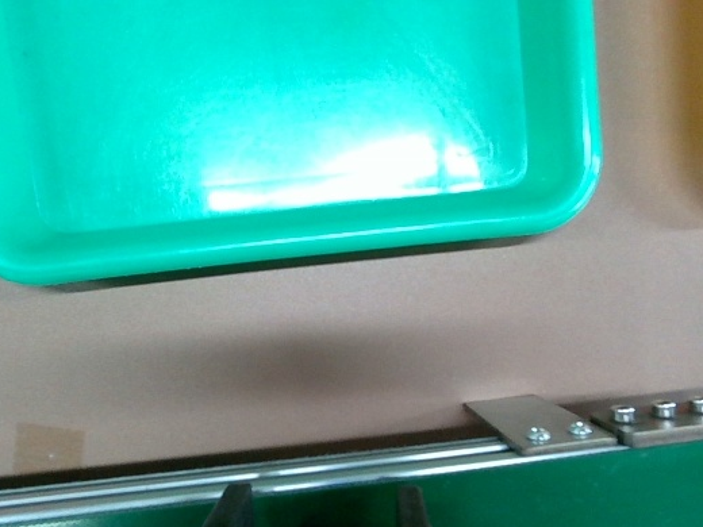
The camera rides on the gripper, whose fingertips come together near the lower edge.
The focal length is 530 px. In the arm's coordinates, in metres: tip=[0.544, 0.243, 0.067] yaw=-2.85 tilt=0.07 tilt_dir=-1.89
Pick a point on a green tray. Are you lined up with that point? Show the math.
Green tray: at (122, 138)
Going straight down, the gripper lands at: (327, 510)
Error right in the picture ~ -0.086 m
Error up in the picture ~ 0.137 m
Picture right, in the arm's axes = (cos(yaw), sin(yaw)) = (cos(-2.85), sin(-2.85)) = (-0.958, -0.287)
Picture up, in the arm's axes = (-sin(yaw), cos(yaw)) = (0.287, -0.958)
Move = error right * picture right + error up * picture up = -0.086 * (-0.958, -0.287) + 0.137 * (0.287, -0.958) = (0.122, -0.107) m
New position = tip + move = (0.544, 0.243) + (0.122, -0.107) = (0.666, 0.136) m
Length of the move = sqrt(0.122**2 + (-0.107)**2) = 0.162 m
Lined up (within 0.02 m)? 0.162 >= 0.02, so no
